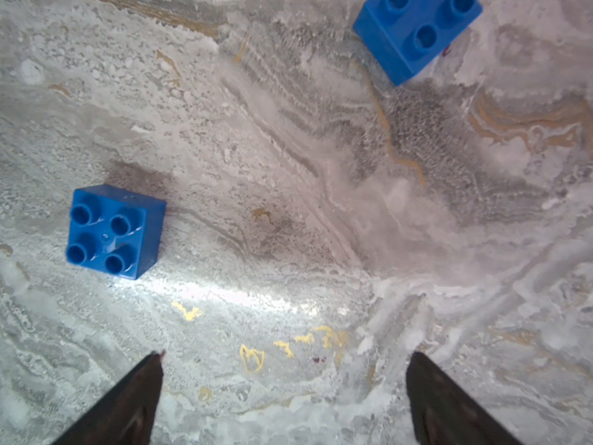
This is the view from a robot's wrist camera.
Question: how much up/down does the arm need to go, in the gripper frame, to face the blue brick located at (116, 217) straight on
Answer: 1.3 inches up.

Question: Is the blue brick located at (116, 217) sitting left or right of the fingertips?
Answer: Left.

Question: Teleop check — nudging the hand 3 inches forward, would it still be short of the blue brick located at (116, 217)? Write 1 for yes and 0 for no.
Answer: 0

